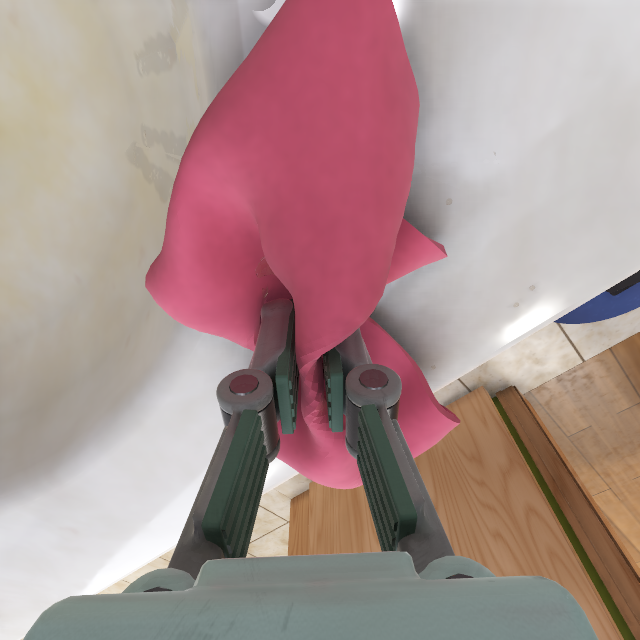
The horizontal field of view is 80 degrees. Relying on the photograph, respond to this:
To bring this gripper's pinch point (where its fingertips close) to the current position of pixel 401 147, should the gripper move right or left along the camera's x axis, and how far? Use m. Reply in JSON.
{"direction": "right", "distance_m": 0.024}

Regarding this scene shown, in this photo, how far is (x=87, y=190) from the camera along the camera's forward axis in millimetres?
234

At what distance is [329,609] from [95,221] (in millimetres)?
260

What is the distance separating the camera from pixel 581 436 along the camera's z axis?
55.69 inches

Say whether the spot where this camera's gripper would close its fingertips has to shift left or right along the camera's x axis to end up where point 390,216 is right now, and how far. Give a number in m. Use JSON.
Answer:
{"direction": "right", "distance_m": 0.021}

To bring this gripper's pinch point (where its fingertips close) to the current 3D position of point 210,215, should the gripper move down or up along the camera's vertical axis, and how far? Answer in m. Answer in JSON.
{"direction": "up", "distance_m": 0.041}

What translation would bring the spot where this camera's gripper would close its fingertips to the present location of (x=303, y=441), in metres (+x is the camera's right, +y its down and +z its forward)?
(-0.003, 0.037, 0.010)

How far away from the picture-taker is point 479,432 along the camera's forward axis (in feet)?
3.762

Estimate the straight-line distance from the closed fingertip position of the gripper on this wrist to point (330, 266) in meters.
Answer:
0.047

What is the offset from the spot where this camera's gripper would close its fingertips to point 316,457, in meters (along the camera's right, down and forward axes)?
(0.002, 0.041, 0.004)

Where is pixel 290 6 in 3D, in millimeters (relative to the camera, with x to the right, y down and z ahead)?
(-7, -72, 88)

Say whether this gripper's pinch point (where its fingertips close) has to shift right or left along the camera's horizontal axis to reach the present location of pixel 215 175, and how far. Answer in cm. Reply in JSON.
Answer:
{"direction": "left", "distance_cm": 2.5}

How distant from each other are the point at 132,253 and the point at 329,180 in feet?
0.592

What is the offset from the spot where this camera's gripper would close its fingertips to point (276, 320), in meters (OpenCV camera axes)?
(-0.011, -0.010, -0.008)

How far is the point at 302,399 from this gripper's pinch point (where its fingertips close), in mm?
19

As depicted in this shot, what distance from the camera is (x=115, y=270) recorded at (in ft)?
0.790

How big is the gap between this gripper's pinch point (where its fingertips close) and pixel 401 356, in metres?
0.039

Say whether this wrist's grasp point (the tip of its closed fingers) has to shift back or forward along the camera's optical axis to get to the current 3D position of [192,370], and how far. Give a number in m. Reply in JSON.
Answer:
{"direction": "forward", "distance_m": 0.041}

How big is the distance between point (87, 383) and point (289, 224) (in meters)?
0.213

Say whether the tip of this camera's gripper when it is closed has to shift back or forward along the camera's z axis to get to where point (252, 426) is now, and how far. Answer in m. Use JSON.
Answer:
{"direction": "back", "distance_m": 0.045}
